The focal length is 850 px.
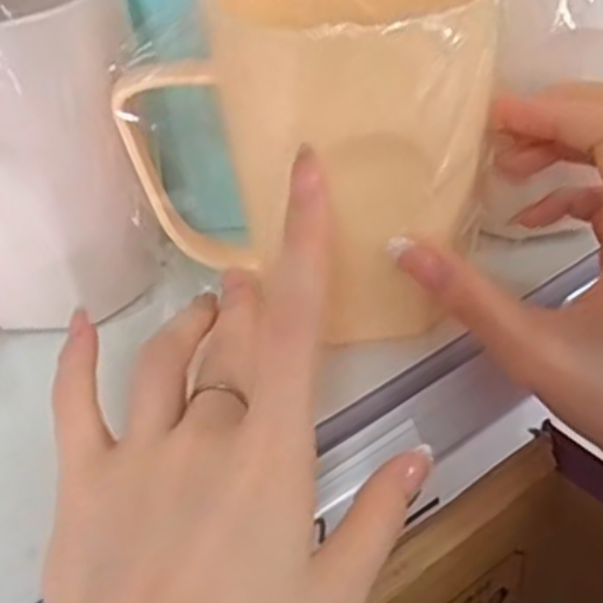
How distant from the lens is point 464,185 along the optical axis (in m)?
0.297

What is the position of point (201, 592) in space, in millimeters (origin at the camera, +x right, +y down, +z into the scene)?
(-24, 69, 196)

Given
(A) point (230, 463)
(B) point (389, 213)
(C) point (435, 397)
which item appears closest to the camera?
(A) point (230, 463)

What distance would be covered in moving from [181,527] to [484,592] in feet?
0.540

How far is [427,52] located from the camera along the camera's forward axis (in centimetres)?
24.7

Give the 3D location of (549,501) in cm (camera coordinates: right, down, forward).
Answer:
(9.3, 7.5, 31.3)

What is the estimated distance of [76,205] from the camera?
310 millimetres

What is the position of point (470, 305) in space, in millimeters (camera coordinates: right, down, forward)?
(55, 2, 279)

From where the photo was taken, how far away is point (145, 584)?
0.655 feet

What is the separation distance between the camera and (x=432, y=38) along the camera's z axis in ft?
0.806

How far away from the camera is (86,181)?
0.309 metres

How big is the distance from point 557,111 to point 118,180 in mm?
154

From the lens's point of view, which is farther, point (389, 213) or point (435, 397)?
point (435, 397)

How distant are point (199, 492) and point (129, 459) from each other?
0.084 ft

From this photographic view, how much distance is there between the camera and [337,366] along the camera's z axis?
0.314 metres

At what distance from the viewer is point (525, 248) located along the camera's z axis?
35.8cm

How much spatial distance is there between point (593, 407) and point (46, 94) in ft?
0.670

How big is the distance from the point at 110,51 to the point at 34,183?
0.168 feet

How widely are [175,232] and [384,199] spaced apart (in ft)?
0.271

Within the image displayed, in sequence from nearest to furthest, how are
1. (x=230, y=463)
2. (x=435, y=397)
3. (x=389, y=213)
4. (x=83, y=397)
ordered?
(x=230, y=463), (x=83, y=397), (x=389, y=213), (x=435, y=397)

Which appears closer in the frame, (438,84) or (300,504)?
(300,504)

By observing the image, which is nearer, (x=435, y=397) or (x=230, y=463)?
(x=230, y=463)

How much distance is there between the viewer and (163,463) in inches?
8.74
